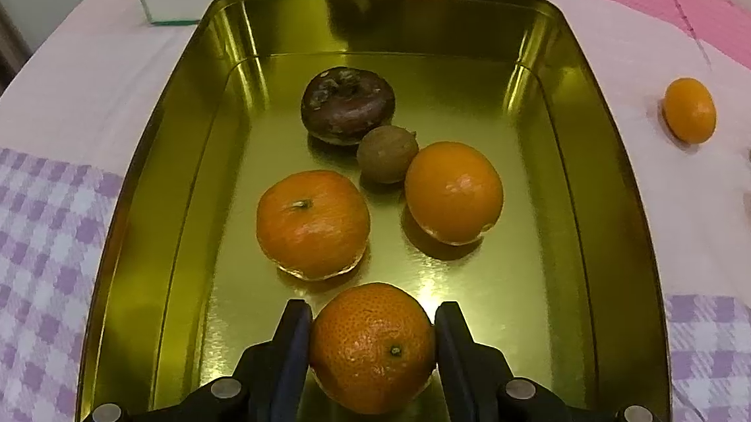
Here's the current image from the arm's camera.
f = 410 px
Query: Is the mandarin near x=312, y=219's width bigger than 6 centimeters?
Result: Nope.
Query: the depth at the mandarin near x=312, y=219? Measure in cm. Leave out the unit.
Result: 13.5
